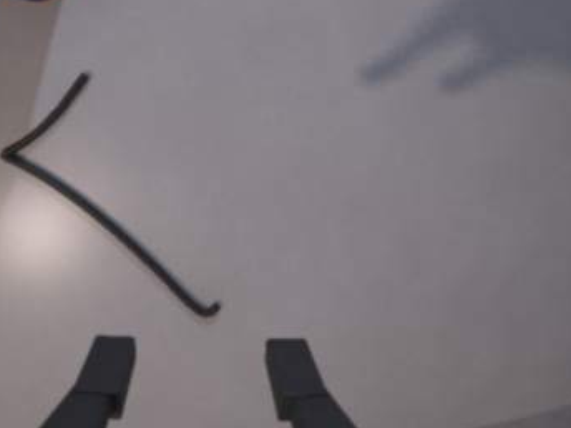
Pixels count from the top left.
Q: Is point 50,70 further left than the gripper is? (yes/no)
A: Yes.
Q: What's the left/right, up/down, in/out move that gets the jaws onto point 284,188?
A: Right 5.4 centimetres; up 0.8 centimetres; forward 21.8 centimetres.
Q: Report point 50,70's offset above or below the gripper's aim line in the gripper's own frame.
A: Up 8.9 centimetres.
